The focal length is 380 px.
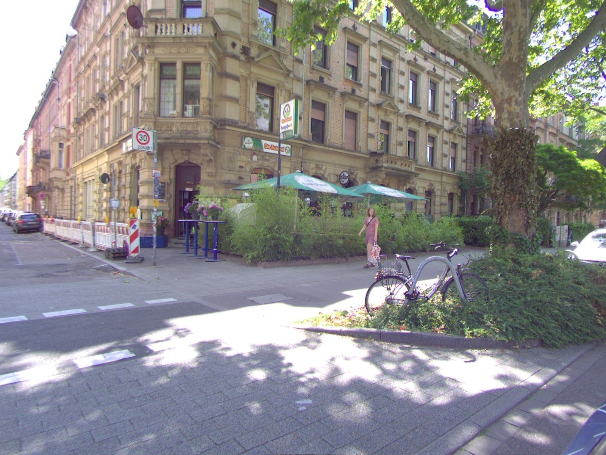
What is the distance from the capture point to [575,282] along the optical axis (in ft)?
18.7

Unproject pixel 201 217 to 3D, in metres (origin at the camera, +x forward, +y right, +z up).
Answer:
(12.23, -3.29, 0.30)

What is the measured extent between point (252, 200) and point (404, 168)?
14.1 m

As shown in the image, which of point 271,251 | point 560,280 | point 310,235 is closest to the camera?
point 560,280

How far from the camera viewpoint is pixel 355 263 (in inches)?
469

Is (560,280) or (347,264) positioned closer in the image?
(560,280)

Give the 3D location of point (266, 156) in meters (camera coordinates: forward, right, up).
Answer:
(17.21, -1.67, 3.13)

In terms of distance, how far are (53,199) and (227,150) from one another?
35581mm

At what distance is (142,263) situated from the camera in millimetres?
11163

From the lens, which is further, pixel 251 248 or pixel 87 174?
pixel 87 174

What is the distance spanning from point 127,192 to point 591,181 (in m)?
28.9

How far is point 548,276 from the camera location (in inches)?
229

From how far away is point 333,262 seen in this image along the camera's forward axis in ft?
38.9

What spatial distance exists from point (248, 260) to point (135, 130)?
15.1ft

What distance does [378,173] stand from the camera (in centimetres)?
2153

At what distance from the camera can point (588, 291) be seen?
18.4 feet

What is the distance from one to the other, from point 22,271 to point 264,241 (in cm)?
617

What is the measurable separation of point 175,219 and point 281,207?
740 cm

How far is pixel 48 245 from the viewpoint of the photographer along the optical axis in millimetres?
17650

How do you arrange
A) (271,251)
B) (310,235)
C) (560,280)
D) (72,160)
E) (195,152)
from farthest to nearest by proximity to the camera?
(72,160)
(195,152)
(310,235)
(271,251)
(560,280)

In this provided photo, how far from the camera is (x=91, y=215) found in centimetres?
2662

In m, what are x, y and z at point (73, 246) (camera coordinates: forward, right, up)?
(16.94, -10.27, -0.80)

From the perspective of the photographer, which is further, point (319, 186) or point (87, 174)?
point (87, 174)
